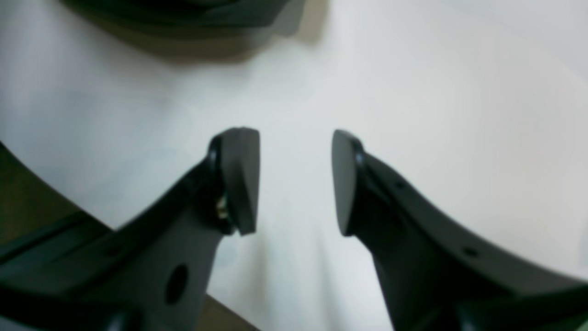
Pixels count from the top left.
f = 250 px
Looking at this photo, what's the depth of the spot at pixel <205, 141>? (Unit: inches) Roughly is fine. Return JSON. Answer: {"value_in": 7}
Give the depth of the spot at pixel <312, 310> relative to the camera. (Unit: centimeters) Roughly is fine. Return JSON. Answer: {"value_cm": 21}
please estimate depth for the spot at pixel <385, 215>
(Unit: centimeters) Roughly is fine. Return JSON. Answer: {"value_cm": 8}
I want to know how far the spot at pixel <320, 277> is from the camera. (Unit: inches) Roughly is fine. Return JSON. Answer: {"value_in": 8}
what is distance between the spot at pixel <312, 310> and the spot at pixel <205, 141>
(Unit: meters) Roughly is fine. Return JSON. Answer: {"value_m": 0.16}
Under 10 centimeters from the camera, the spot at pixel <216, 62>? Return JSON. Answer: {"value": false}
